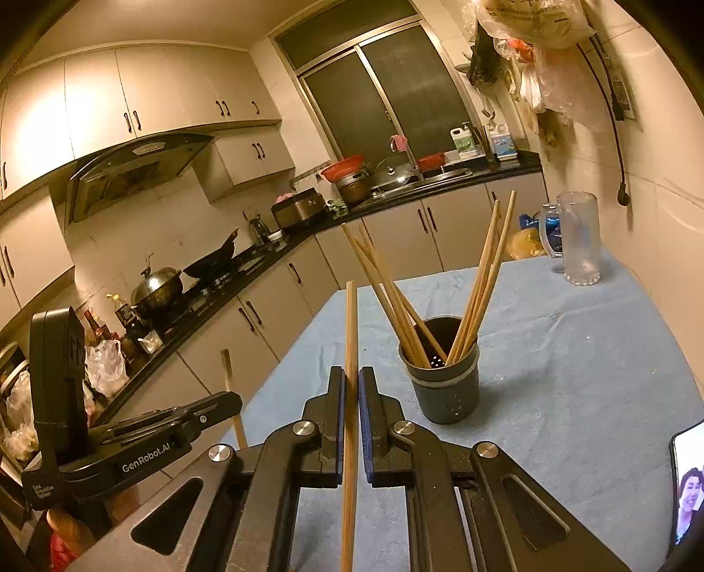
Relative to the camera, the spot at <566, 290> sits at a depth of 13.7 in.
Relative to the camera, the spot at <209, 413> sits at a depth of 6.3 in.
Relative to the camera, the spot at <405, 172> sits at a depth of 69.1 in.
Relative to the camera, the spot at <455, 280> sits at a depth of 21.0 in.
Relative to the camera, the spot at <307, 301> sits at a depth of 61.4 in.
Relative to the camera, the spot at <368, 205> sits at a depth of 59.6 in.
